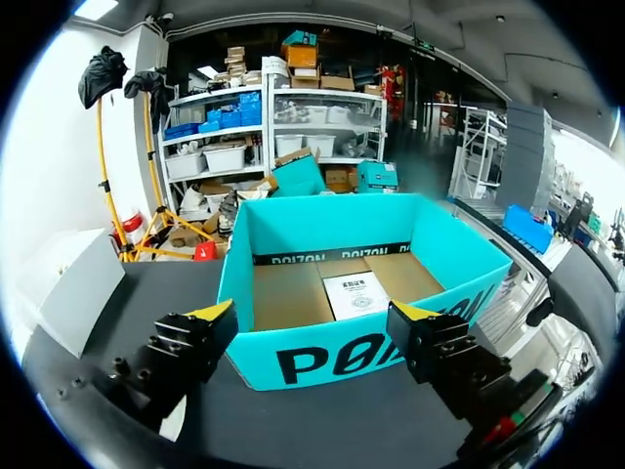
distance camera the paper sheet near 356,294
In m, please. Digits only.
0.375
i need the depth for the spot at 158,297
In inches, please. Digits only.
13.1
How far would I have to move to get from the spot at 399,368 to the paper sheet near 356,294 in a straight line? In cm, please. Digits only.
16.8
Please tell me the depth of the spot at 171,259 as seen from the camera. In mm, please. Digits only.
1568
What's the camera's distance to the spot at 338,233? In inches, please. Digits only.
17.1
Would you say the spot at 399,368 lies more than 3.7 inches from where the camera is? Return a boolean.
True
